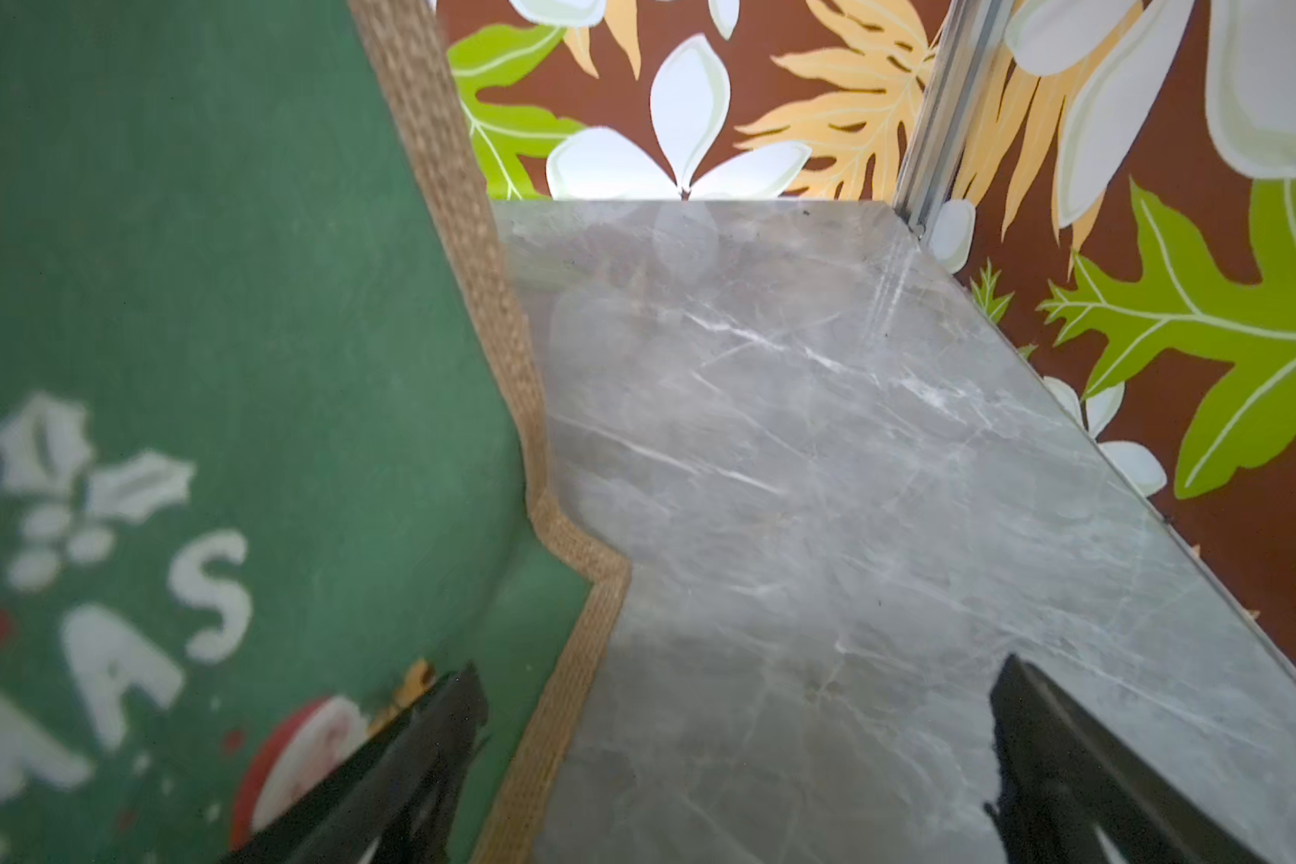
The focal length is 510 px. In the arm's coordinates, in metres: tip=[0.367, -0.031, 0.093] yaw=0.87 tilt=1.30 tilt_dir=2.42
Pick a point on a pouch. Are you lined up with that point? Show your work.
Pouch: at (235, 267)
Going straight down, the gripper lands at: (704, 817)
Gap right in the picture ≈ -0.080 m
Gap up in the picture ≈ 0.033 m
Picture right, in the arm's axes = (cos(yaw), sin(yaw)) = (cos(0.87), sin(0.87)) = (0.645, 0.764)
Picture up, in the arm's axes = (-sin(yaw), cos(yaw)) = (-0.764, 0.645)
Move = gap right * picture right + gap up * picture up = -0.080 * (0.645, 0.764) + 0.033 * (-0.764, 0.645) = (-0.077, -0.040) m
New position = tip + move = (0.367, -0.031) + (-0.077, -0.040) = (0.290, -0.071) m
Distance to move = sqrt((-0.077)^2 + (-0.040)^2) = 0.087 m
Lined up (within 0.02 m)? 0.087 >= 0.02, so no
